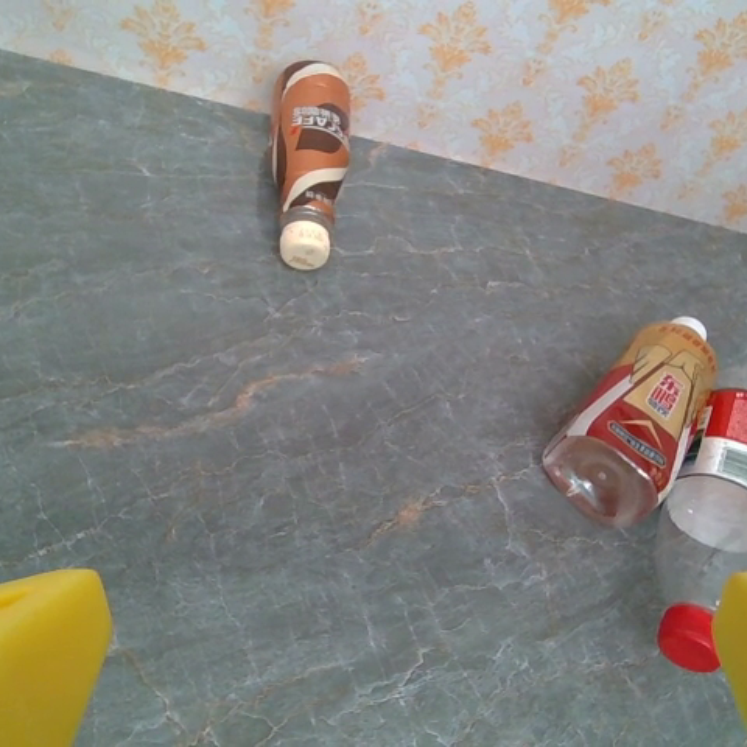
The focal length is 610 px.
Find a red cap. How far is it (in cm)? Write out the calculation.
Pixel: (685, 641)
Opposite edges: (688, 604), (688, 669)
Apparent span = 669 - 604 = 65 px
True span ~ 3.3 cm
Distance from the camera = focal length * true span / apparent span = 610 * 3.3 / 65 = 31.0 cm
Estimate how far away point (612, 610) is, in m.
0.35
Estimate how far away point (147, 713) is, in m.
0.25
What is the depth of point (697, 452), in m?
0.39
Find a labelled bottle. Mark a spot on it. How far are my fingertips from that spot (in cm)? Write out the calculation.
Where the fingertips would meet: at (411, 601), depth ~ 9.4 cm
Labelled bottle: at (613, 459), depth ~ 34.2 cm
Forward = object depth - fingertip depth = 34.2 - 9.4 = 24.8 cm
Right of the fingertips ~ 11.7 cm
Down from the fingertips ~ 1.3 cm
Distance = sqrt(forward**2 + right**2 + down**2) = sqrt(24.8**2 + 11.7**2 + 1.3**2) = 27.5 cm
